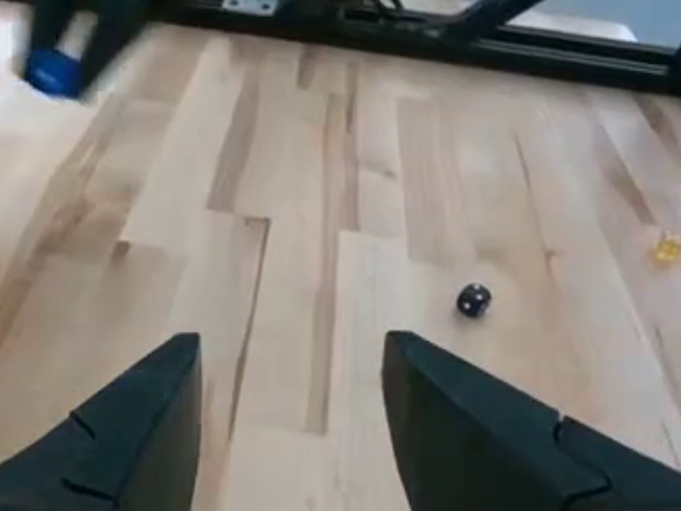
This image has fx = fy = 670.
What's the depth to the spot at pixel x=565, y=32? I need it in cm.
I'd estimate 73.6 cm.
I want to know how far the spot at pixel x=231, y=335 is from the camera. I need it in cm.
35.0 cm or so.
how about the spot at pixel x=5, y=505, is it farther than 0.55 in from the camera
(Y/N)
Y
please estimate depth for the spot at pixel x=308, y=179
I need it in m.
The spot at pixel x=308, y=179 sits about 0.470 m away.
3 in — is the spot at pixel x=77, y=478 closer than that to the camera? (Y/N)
Y
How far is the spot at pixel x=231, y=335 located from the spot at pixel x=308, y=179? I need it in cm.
I get 15.6 cm.
